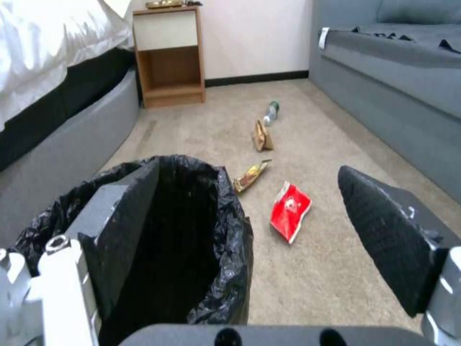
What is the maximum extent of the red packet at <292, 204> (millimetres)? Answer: Estimated 140 millimetres.
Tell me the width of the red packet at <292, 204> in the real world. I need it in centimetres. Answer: roughly 8.9 centimetres
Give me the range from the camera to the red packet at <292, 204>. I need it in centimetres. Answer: 67.2 centimetres or so.
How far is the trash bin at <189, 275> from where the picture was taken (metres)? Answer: Around 0.406 metres.
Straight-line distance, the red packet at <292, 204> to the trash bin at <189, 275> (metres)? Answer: Around 0.368 metres.
